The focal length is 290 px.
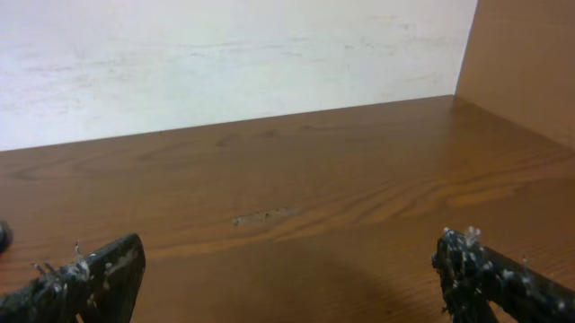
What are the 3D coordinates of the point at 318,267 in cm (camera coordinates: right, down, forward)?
(3.4, 10.8, 29.1)

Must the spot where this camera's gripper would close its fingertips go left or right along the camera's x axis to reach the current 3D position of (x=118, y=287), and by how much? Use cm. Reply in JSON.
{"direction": "left", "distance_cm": 4.6}

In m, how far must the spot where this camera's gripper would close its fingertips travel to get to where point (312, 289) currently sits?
0.20

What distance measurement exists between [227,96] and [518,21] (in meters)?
0.56

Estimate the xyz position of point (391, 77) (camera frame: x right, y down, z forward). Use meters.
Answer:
(0.231, -0.179, 0.630)

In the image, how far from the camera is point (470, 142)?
0.49 meters

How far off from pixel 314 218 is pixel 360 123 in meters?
0.29

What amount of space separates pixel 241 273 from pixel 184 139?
332 mm

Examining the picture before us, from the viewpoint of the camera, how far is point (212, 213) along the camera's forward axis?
0.37 metres

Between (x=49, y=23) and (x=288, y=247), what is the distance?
51.4 cm

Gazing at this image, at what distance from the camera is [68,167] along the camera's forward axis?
0.48 meters

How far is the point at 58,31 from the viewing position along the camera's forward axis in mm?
469

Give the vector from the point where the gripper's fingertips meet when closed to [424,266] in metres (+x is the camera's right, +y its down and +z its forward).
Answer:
(0.137, 0.070, 0.189)

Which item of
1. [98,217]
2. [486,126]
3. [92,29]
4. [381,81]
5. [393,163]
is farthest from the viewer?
[381,81]

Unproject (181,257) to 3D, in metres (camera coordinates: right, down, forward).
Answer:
(-0.110, 0.104, 0.312)

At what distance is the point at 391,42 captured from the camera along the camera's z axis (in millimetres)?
591

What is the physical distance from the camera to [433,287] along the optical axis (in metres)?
0.26

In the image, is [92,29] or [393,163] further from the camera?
[92,29]

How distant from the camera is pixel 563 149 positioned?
0.46 metres

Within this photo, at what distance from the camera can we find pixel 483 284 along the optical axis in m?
0.07

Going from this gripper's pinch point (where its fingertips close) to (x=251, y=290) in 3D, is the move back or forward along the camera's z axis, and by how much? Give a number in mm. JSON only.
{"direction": "forward", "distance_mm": 179}

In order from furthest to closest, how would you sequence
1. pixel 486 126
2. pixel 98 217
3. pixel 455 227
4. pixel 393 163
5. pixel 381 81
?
pixel 381 81, pixel 486 126, pixel 393 163, pixel 98 217, pixel 455 227

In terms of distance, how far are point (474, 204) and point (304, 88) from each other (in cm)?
37.2

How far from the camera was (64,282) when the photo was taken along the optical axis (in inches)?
2.49

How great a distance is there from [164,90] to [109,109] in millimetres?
111

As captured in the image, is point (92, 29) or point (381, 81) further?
point (381, 81)

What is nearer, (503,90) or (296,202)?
(296,202)
